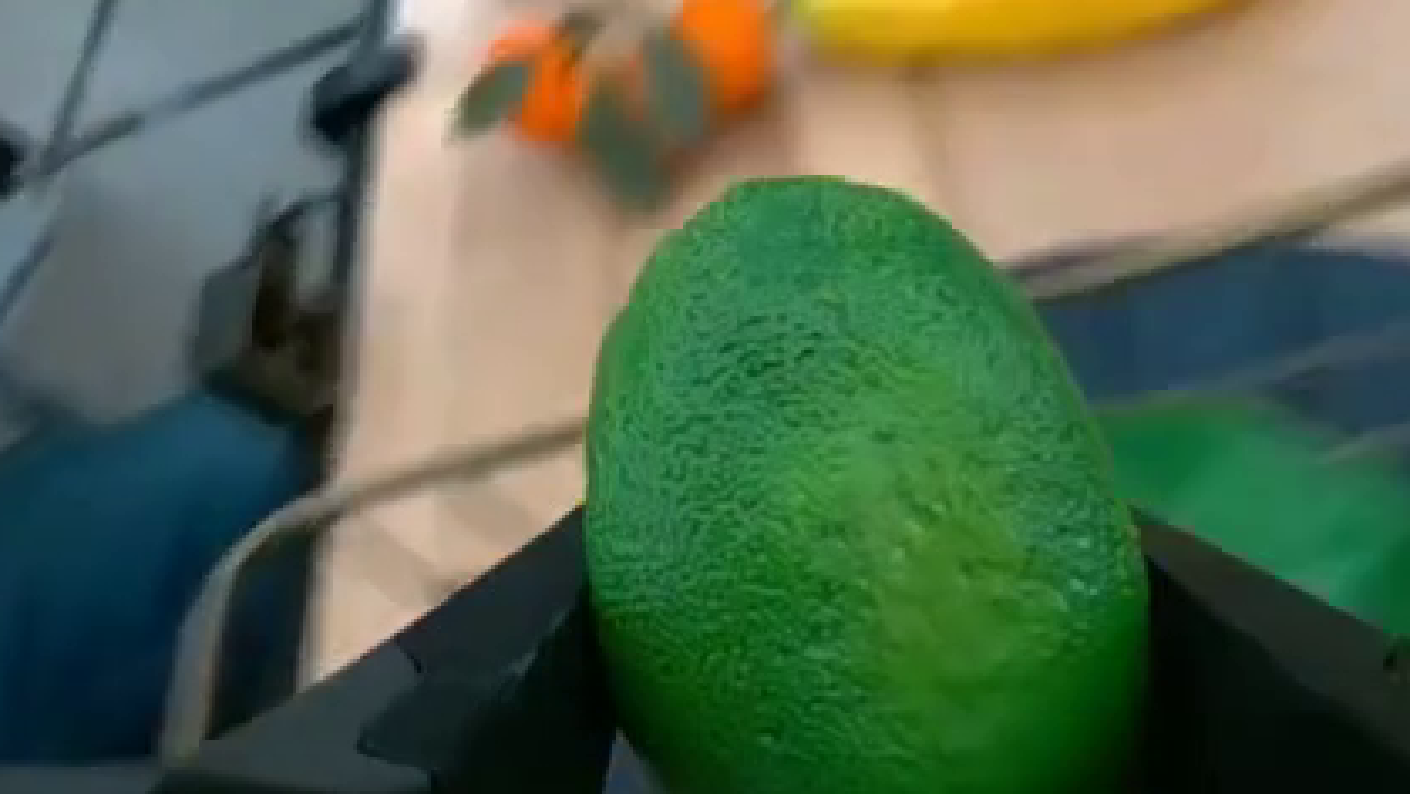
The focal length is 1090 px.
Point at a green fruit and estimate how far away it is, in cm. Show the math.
Position in the image: (866, 587)
Opposite edges: (590, 555), (1135, 555)
Size in pixels = 1135 − 590 = 545 px
Actual size ≈ 4.2 cm
Distance from the camera = focal length × actual size ÷ size in pixels = 1090 × 4.2 ÷ 545 = 8.4 cm
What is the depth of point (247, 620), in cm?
36.3
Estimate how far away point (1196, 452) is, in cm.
15.5
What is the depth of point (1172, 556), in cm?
8.9
